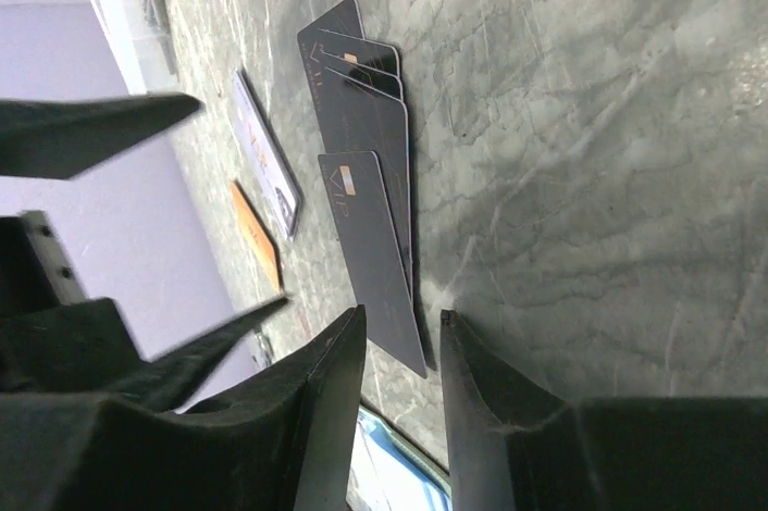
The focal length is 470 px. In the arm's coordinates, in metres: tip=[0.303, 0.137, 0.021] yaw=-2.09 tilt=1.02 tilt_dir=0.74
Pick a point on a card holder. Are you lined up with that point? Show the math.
Card holder: at (407, 473)
Where the gripper would land if lowered vertically: (438, 302)
Error right in the image ≈ -0.011 m
Error up in the image ≈ -0.111 m
Image right, in the arm's axes = (cos(yaw), sin(yaw)) = (cos(-2.09), sin(-2.09)) = (-0.496, -0.868)
Image up, in the arm's axes = (-sin(yaw), cos(yaw)) = (0.868, -0.496)
Move = error right × image right + error up × image up = -0.011 × (-0.496, -0.868) + (-0.111) × (0.868, -0.496) = (-0.091, 0.065) m
Target = tip + move = (0.303, 0.137) + (-0.091, 0.065) = (0.212, 0.202) m
Distance to move = √((-0.091)² + 0.065²) = 0.112 m
Lined up (within 0.02 m)? 0.112 ≥ 0.02, so no
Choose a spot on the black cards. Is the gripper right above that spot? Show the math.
Black cards: at (369, 163)
Where the gripper would land if lowered vertically: (438, 302)
Error right in the image ≈ -0.036 m
Error up in the image ≈ 0.036 m
Image right, in the arm's axes = (cos(yaw), sin(yaw)) = (cos(-2.09), sin(-2.09)) = (-0.496, -0.868)
Image up, in the arm's axes = (-sin(yaw), cos(yaw)) = (0.868, -0.496)
Move = error right × image right + error up × image up = -0.036 × (-0.496, -0.868) + 0.036 × (0.868, -0.496) = (0.049, 0.013) m
Target = tip + move = (0.303, 0.137) + (0.049, 0.013) = (0.352, 0.150) m
Distance to move = √(0.049² + 0.013²) = 0.051 m
Lined up (within 0.02 m)? 0.051 ≥ 0.02, so no
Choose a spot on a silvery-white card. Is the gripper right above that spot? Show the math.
Silvery-white card: at (267, 158)
Where the gripper would land if lowered vertically: (438, 302)
Error right in the image ≈ -0.154 m
Error up in the image ≈ -0.003 m
Image right, in the arm's axes = (cos(yaw), sin(yaw)) = (cos(-2.09), sin(-2.09)) = (-0.496, -0.868)
Image up, in the arm's axes = (-sin(yaw), cos(yaw)) = (0.868, -0.496)
Move = error right × image right + error up × image up = -0.154 × (-0.496, -0.868) + (-0.003) × (0.868, -0.496) = (0.074, 0.135) m
Target = tip + move = (0.303, 0.137) + (0.074, 0.135) = (0.377, 0.272) m
Distance to move = √(0.074² + 0.135²) = 0.154 m
Lined up (within 0.02 m)? 0.154 ≥ 0.02, so no
